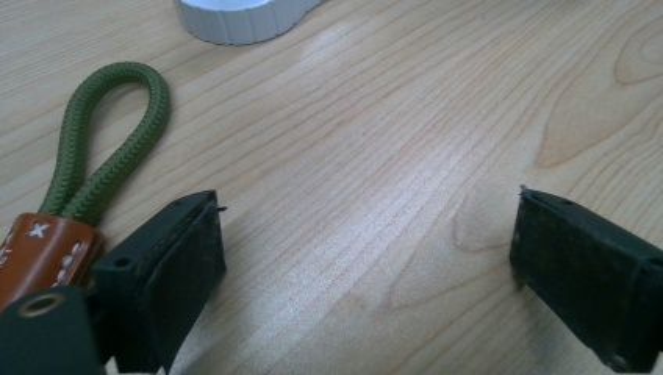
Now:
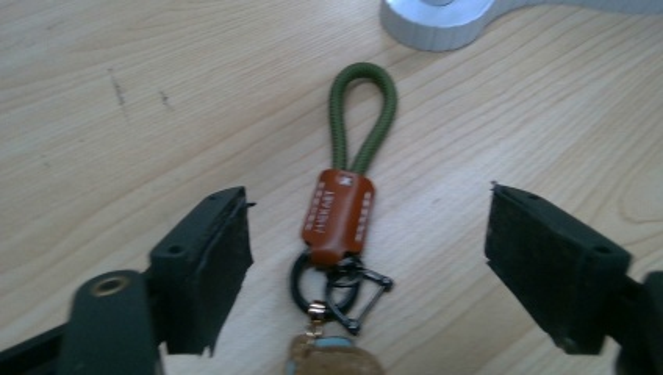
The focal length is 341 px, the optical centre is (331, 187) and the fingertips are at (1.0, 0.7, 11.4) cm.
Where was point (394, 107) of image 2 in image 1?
[165, 118]
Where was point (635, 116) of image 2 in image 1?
[479, 109]
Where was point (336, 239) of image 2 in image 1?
out of view
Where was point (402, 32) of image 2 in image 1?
[191, 21]
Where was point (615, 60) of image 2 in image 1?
[459, 42]
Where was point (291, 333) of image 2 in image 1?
out of view
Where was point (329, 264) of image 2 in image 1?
out of view
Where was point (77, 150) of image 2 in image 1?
out of view
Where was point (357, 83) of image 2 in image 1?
[127, 90]
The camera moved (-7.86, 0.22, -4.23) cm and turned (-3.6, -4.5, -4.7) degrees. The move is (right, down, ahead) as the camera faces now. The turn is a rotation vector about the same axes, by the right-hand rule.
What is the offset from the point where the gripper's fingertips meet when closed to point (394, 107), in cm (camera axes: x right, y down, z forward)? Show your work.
Match in image 1: (165, 118)
Lens distortion: small
With the camera's turn undone = (165, 118) rotated by (3.6, 4.5, 4.7) degrees = (202, 86)
Disparity in x = 202 - 394 = -192 px
Pixels from centre = 202 - 331 = -129 px
Depth = (focal length * move right - pixels from centre * move ahead) / disparity = (341 * (-7.86) - (-129) * (-4.23)) / (-192) = (-2680.26 - 545.67) / (-192) = -3225.93 / (-192) = 16.8 cm
Right of the camera = (x - centre x) * depth / focal length = (394 - 331) * 16.8 / 341 = 3.1 cm
Down from the camera = (y - centre y) * depth / focal length = (107 - 187) * 16.8 / 341 = -3.9 cm
Offset = (right, down, depth) - fingertips = (3.1, -3.9, 16.8) - (1.0, 0.7, 11.4) = (2.1, -4.6, 5.4) cm
Between the fingers? no
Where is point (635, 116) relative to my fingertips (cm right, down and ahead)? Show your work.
Match in image 1: (479, 109)
Lens distortion: small
With the camera's turn undone = (479, 109) rotated by (3.6, 4.5, 4.7) degrees = (522, 97)
Disparity in x = 522 - 635 = -113 px
Pixels from centre = 522 - 331 = 191 px
Depth = (focal length * move right - pixels from centre * move ahead) / disparity = (341 * (-7.86) - 191 * (-4.23)) / (-113) = (-2680.26 - (-807.93)) / (-113) = -1872.33 / (-113) = 16.6 cm
Right of the camera: about 15.0 cm
Down from the camera: about -3.5 cm
Offset = (right, down, depth) - fingertips = (15.0, -3.5, 16.6) - (1.0, 0.7, 11.4) = (14.0, -4.2, 5.2) cm
Between the fingers? no
